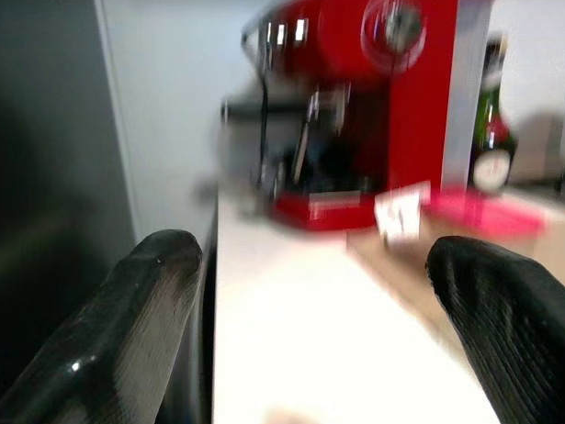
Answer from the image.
What's the camera-distance offset of the spot at pixel (x=370, y=380) beyond the spot at pixel (x=87, y=317)? Tell me briefly. -> Around 15.5cm deeper.
Need the closer of the spot at pixel (x=391, y=262) and the spot at pixel (x=172, y=351) to the camera. Answer in a sentence. -> The spot at pixel (x=172, y=351) is the nearer one.
camera to the spot at pixel (x=352, y=233) distance pls
Answer in a sentence. -> The depth is 43.9cm.
What depth would a depth sensor at the camera report for the spot at pixel (x=265, y=195)? Tell me briefly. -> Looks like 46.0cm.
Tell me the distance between the camera and the spot at pixel (x=416, y=159). Tell me briefly. -> 43.7cm, roughly.
Distance between the spot at pixel (x=391, y=262) and the spot at pixel (x=352, y=233) please
Tell me briefly. -> approx 7.9cm
What is the Euclidean distance between the spot at pixel (x=172, y=351) and the spot at pixel (x=370, y=380)? Tell me briefly. -> 16.7cm
